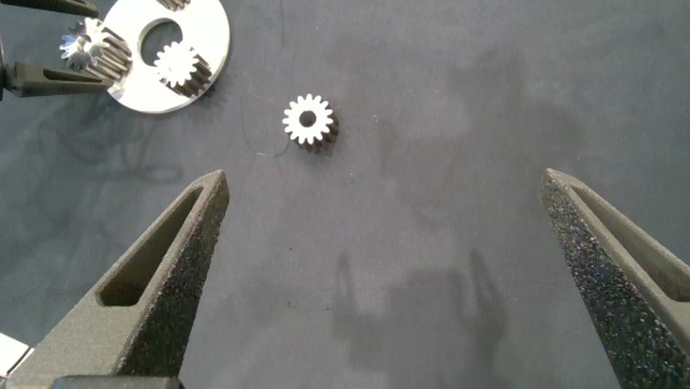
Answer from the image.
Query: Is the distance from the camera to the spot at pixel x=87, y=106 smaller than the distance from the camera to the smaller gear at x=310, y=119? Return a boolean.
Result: False
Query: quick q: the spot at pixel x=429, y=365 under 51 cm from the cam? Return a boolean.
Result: True
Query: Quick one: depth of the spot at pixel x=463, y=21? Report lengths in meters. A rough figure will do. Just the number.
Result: 0.34
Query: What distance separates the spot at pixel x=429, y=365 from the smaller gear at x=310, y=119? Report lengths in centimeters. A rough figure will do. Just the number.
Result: 22
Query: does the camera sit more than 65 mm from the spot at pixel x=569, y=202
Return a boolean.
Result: True
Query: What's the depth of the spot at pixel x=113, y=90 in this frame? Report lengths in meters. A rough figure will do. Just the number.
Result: 0.39
